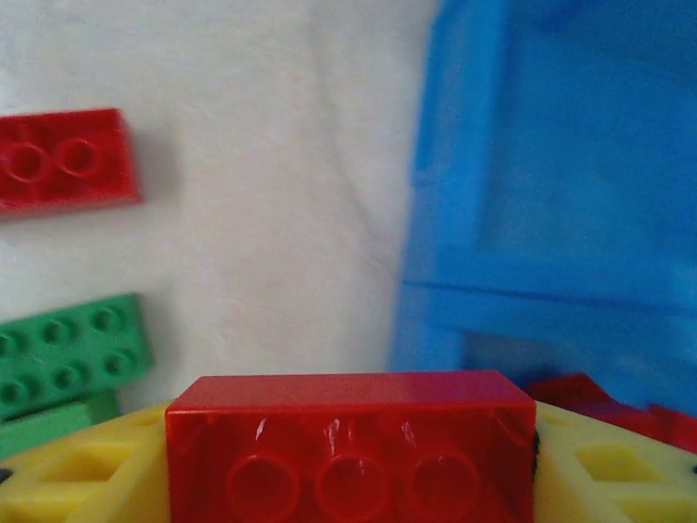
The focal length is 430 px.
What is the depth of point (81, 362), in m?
0.148
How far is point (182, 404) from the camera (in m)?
0.072
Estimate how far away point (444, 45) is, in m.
0.167
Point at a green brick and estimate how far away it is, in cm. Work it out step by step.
Position in the image: (63, 354)
Edge pixels: (57, 311), (78, 398)
Size in pixels = √((78 − 57)² + (398 − 311)²) = 89 px
Actual size ≈ 3.1 cm
Distance = focal length × actual size / size in pixels = 430 × 3.1 / 89 = 15.0 cm
